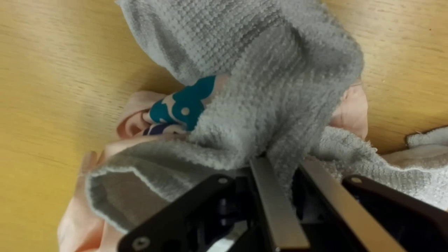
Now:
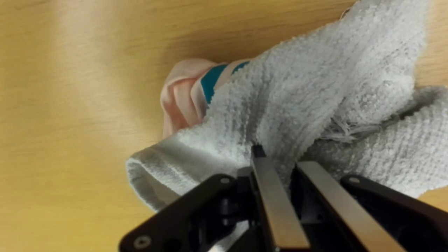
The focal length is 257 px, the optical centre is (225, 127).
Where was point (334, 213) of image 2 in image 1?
on the gripper
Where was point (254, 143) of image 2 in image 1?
moved
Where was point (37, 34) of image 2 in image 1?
out of view
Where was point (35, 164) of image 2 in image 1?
out of view
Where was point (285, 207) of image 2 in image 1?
on the gripper
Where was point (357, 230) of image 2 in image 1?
on the gripper
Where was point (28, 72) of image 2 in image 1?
out of view
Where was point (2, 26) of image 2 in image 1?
out of view
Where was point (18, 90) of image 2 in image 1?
out of view
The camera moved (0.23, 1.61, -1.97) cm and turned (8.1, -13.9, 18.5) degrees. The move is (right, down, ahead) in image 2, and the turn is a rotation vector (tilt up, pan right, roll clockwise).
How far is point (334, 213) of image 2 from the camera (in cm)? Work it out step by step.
Match in image 1: it moves with the camera, so can't triangulate
Depth by eye ~ 9.2 cm
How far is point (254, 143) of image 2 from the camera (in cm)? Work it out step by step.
Match in image 1: it moved, so can't triangulate
Depth by eye ~ 14.6 cm
